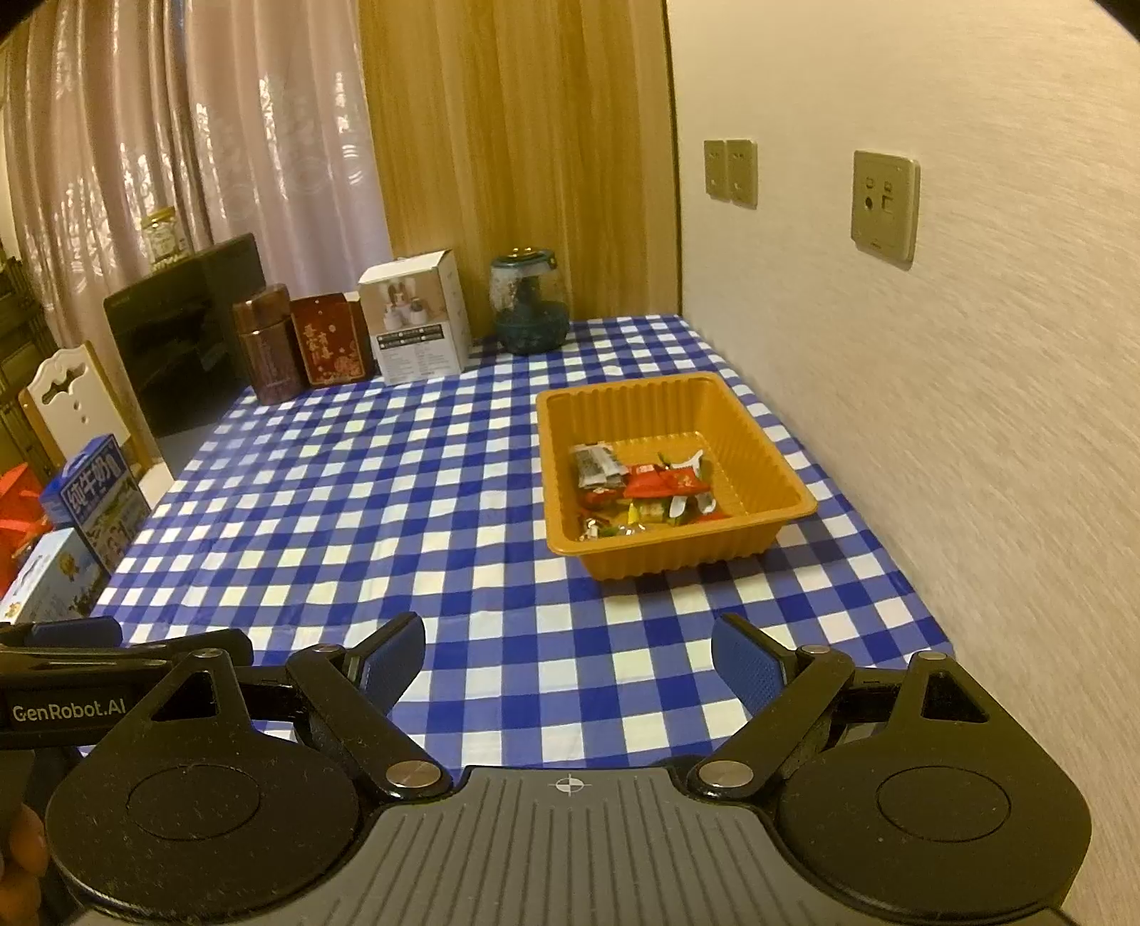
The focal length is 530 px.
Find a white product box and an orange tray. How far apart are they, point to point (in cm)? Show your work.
White product box: pixel (413, 307), depth ≈ 76.2 cm
Orange tray: pixel (757, 490), depth ≈ 48.0 cm
Offset across the image ≈ 50.3 cm
Depth offset = 76.2 - 48.0 = 28.2 cm
Distance = √(offset across the image² + depth offset²) = √(50.3² + 28.2²) = 57.7 cm
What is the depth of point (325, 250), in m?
1.555
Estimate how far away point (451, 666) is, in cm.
39.0
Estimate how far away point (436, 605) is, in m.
0.444
